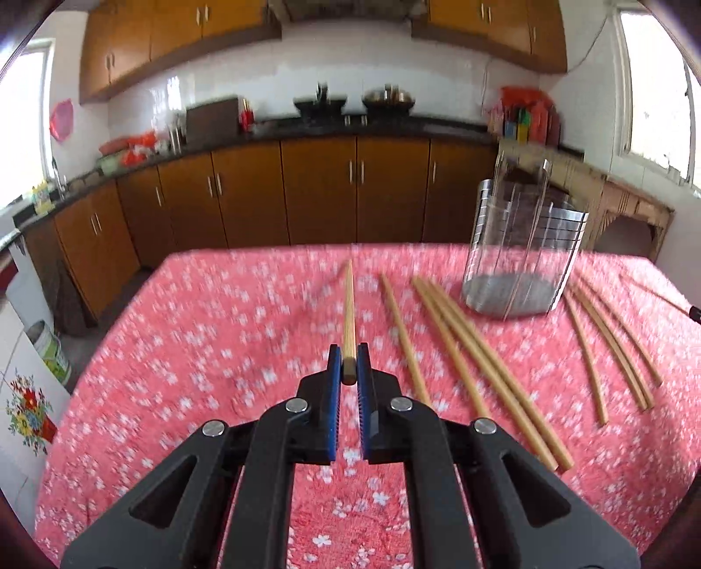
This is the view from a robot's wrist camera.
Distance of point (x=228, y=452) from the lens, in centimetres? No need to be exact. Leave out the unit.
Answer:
6
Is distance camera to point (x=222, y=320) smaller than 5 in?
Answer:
Nope.
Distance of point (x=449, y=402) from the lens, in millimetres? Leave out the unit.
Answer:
191
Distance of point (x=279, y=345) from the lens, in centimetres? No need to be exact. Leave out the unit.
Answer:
25
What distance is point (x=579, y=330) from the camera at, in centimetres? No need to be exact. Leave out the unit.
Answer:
24
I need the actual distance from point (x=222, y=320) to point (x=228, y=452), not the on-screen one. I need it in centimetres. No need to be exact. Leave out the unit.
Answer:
24
